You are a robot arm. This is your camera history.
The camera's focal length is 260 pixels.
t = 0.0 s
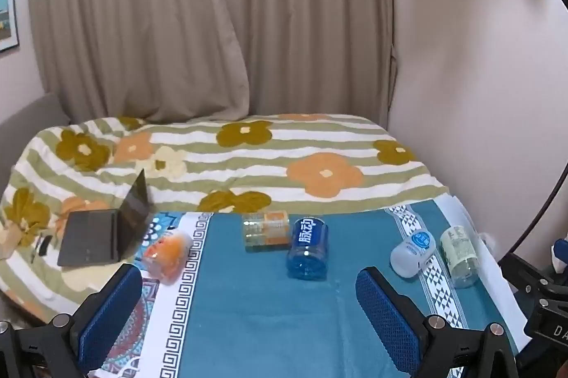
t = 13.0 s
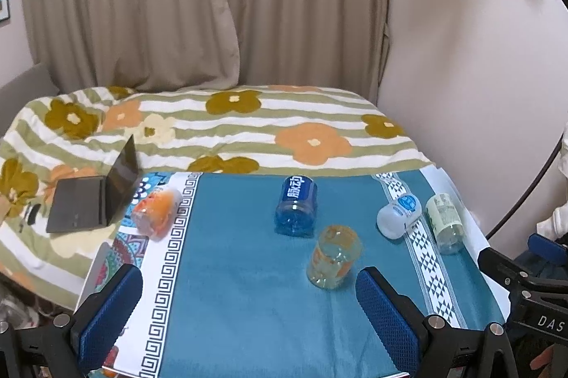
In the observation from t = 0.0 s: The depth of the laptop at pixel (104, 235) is 741 millimeters.
